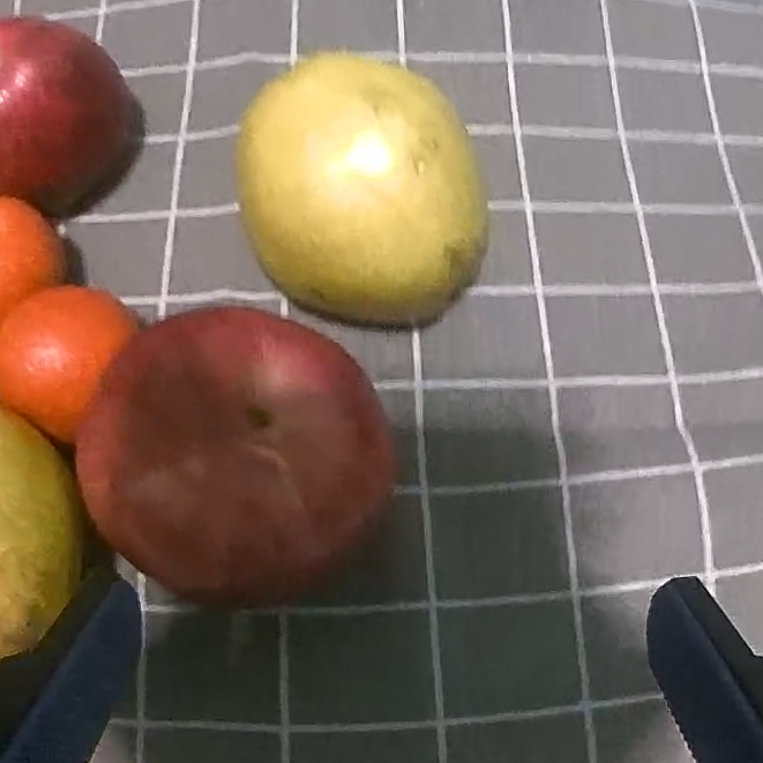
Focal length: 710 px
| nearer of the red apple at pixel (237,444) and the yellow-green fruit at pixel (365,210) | the red apple |
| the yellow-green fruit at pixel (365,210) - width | 67 mm |
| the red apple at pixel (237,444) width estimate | 68 mm |
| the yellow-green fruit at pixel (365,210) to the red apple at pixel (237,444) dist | 69 mm |
